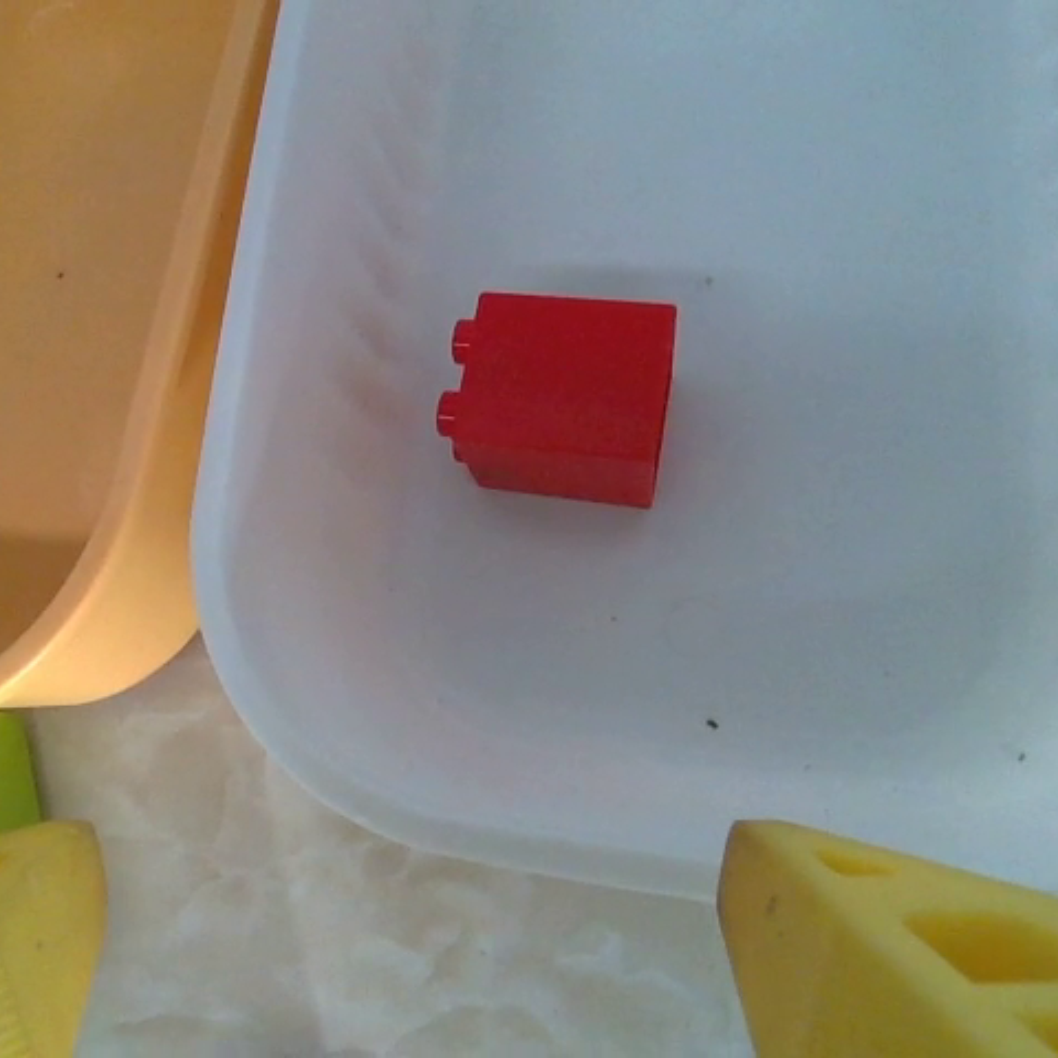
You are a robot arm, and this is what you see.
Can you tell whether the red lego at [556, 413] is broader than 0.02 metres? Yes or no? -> Yes.
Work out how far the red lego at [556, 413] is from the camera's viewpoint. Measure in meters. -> From the look of it, the red lego at [556, 413] is 0.163 metres from the camera.
